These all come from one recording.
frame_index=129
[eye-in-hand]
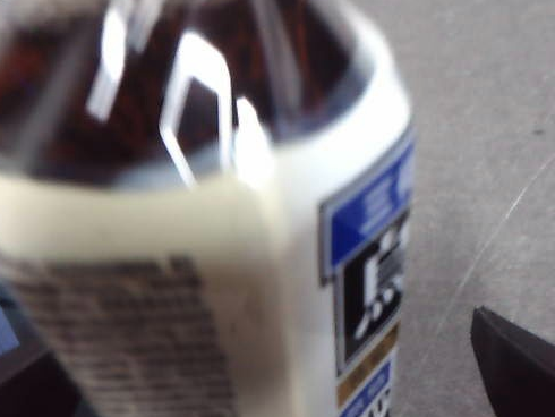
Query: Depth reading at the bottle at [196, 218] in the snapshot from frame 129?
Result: 6.3 centimetres
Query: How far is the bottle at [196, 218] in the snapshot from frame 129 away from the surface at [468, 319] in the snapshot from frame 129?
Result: 19.4 centimetres
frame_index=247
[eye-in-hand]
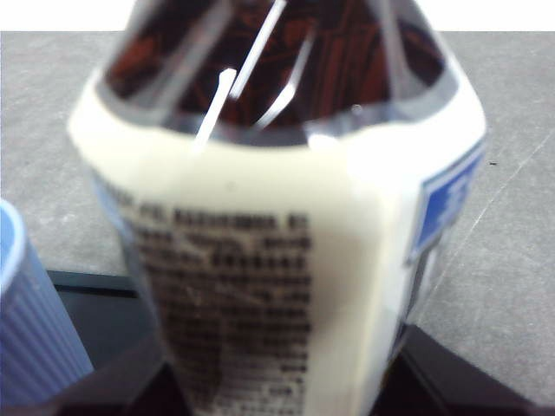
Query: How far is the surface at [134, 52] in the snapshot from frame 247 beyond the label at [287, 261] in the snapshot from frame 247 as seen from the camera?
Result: 13.3 centimetres
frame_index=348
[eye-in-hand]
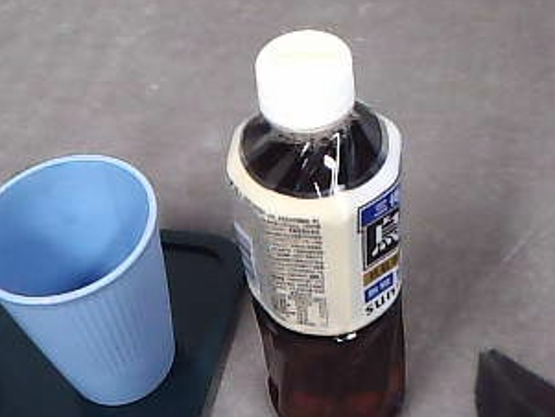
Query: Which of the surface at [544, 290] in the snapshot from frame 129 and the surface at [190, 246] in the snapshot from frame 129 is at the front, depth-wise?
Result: the surface at [190, 246] in the snapshot from frame 129
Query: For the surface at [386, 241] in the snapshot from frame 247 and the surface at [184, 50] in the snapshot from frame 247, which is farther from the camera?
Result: the surface at [386, 241] in the snapshot from frame 247
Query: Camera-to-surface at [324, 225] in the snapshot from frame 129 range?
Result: 6.6 centimetres
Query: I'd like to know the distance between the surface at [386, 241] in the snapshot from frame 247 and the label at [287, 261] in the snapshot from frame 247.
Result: 16.3 centimetres
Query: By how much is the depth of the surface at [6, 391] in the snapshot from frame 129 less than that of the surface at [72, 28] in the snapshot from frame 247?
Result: 45.3 centimetres
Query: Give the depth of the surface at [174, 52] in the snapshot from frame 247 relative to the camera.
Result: 14.6 centimetres
